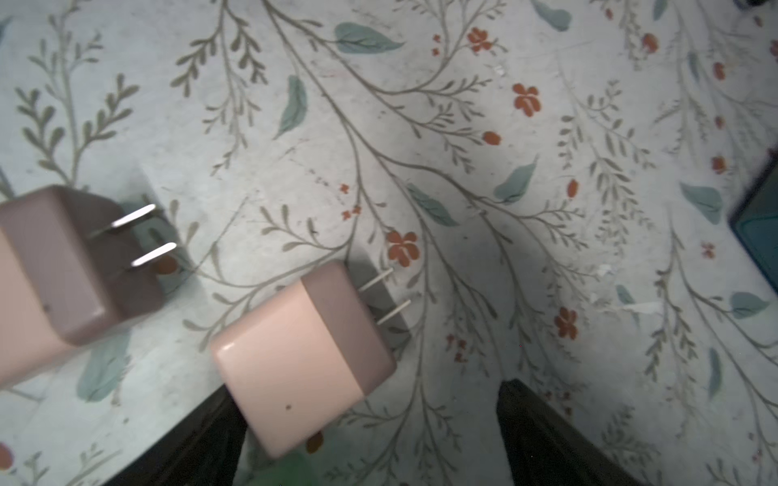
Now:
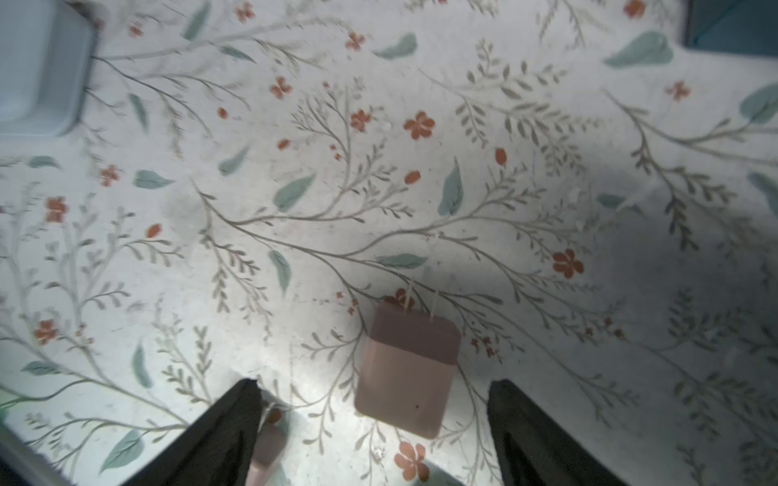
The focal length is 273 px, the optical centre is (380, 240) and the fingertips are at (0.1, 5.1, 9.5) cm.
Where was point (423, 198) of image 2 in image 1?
[489, 166]
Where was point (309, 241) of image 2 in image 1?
[348, 105]
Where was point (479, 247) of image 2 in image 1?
[508, 253]
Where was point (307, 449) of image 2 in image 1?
[183, 333]
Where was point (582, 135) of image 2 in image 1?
[636, 226]
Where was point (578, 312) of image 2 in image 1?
[550, 372]
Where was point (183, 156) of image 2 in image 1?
out of view
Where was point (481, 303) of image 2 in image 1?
[478, 305]
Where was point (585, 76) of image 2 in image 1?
[663, 183]
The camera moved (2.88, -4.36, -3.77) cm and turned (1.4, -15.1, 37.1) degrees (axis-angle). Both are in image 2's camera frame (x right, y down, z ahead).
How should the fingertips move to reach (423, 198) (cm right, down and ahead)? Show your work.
Match in image 1: (489, 166)
Lens distortion: small
Corrected for the turn = (489, 166) rotated by (-1.4, 15.1, -37.1) degrees = (500, 84)
Shift in y = 84 − 198 = -114 px
Pixels from centre = 84 − 240 = -156 px
Depth = (focal length × move down − pixels from centre × move ahead) / shift = (273 × (-4.36) − (-156) × (-3.77)) / (-114) = (-1190.28 − 588.12) / (-114) = -1778.4 / (-114) = 15.6 cm
Right of the camera ≈ 2.5 cm
Down from the camera ≈ -2.2 cm
Offset = (right, down, depth) − fingertips = (2.5, -2.2, 15.6) − (0.1, 5.1, 9.5) = (2.4, -7.3, 6.1) cm
Between the fingers? no
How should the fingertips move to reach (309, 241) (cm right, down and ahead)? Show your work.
Match in image 1: (348, 105)
Lens distortion: small
Corrected for the turn = (348, 105) rotated by (-1.4, 15.1, -37.1) degrees = (345, 140)
Shift in y = 140 − 241 = -101 px
Pixels from centre = 140 − 240 = -100 px
Depth = (focal length × move down − pixels from centre × move ahead) / shift = (273 × (-4.36) − (-100) × (-3.77)) / (-101) = (-1190.28 − 377) / (-101) = -1567.28 / (-101) = 15.5 cm
Right of the camera = (x − centre x) × depth / focal length = (309 − 380) × 15.5 / 273 = -4.0 cm
Down from the camera = (y − centre y) × depth / focal length = (241 − 240) × 15.5 / 273 = 0.1 cm
Offset = (right, down, depth) − fingertips = (-4.0, 0.1, 15.5) − (0.1, 5.1, 9.5) = (-4.1, -5.0, 6.0) cm
Between the fingers? no
